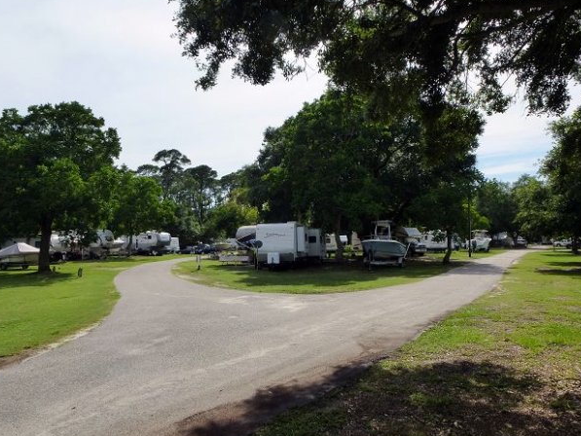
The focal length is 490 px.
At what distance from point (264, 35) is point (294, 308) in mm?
8146

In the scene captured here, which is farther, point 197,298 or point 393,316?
point 197,298

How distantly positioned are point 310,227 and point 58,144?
1817 centimetres

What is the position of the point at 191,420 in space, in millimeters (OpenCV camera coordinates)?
(-1033, 2112, 5108)

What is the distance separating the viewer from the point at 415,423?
4.87 meters

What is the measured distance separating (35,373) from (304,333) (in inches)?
188

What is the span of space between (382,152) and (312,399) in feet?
101

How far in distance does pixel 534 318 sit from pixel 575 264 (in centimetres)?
2669

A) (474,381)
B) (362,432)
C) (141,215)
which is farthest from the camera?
(141,215)

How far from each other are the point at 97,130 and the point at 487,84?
3305 cm

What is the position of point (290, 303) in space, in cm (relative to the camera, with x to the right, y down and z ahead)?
(0, 252, 1455)

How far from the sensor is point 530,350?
305 inches

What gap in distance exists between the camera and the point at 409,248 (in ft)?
139

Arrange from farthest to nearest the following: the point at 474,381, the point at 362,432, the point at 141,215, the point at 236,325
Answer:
the point at 141,215
the point at 236,325
the point at 474,381
the point at 362,432

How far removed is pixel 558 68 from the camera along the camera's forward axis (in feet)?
27.7

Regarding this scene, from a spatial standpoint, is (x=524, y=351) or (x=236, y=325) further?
(x=236, y=325)

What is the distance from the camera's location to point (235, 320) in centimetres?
1148

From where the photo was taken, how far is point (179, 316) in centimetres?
1231

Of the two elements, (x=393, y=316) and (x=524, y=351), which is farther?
(x=393, y=316)

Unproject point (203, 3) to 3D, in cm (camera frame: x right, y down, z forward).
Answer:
(-124, -307, 704)

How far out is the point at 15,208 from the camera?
1151 inches

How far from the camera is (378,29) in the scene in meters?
8.34

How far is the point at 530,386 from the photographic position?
6010 millimetres
